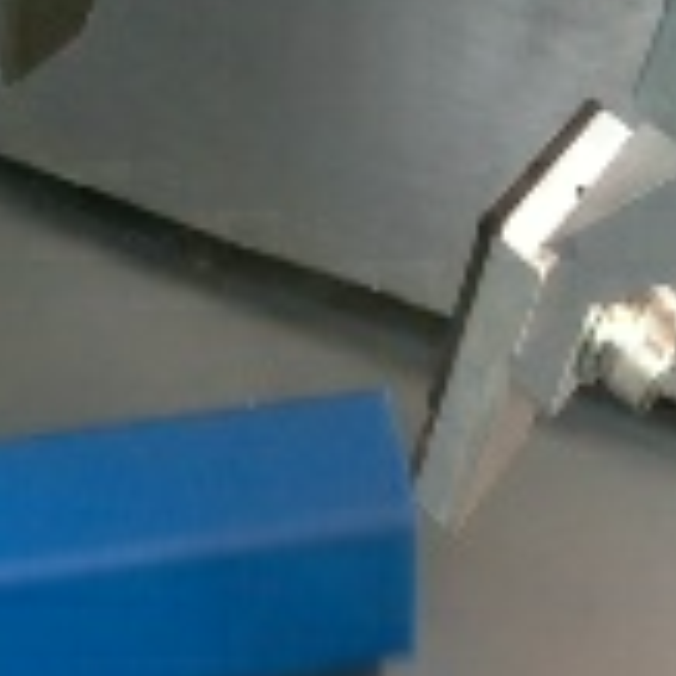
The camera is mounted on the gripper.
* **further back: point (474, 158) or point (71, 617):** Point (474, 158).
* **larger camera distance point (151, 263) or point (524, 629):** Point (151, 263).
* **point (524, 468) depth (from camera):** 10.7 inches.
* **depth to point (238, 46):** 11.4 inches.
